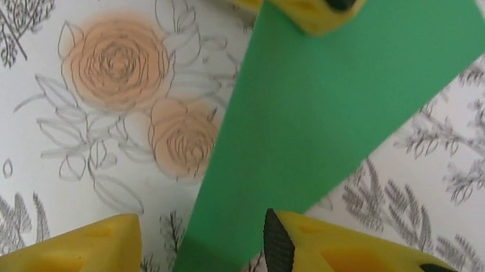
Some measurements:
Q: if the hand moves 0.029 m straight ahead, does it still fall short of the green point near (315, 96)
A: Yes.
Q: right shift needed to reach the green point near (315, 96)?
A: Yes.
